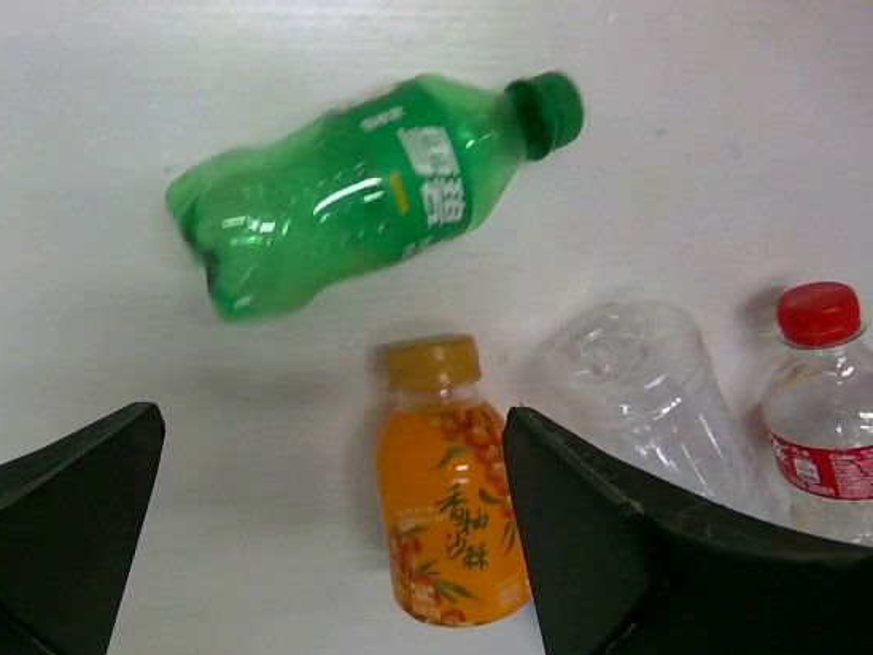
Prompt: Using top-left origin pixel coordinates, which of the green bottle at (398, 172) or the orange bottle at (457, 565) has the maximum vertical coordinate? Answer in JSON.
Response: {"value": "the orange bottle"}

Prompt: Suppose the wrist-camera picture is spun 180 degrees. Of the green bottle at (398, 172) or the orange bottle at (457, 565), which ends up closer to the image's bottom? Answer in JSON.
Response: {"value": "the green bottle"}

